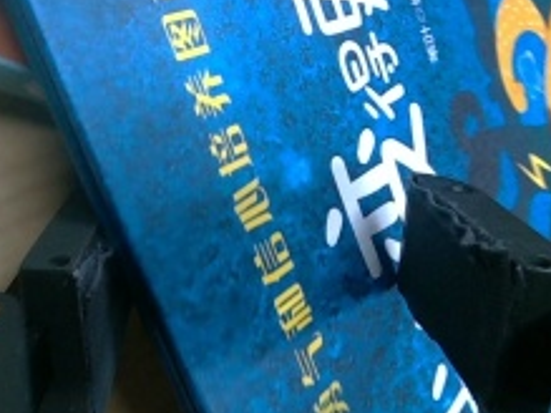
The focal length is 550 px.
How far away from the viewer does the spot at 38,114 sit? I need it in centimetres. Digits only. 9.8
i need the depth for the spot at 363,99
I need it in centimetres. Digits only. 10.5
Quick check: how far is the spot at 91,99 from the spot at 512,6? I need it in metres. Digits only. 0.151
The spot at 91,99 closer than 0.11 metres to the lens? Yes.
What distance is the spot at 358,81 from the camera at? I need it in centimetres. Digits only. 10.4
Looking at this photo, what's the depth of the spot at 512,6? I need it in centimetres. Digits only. 17.5
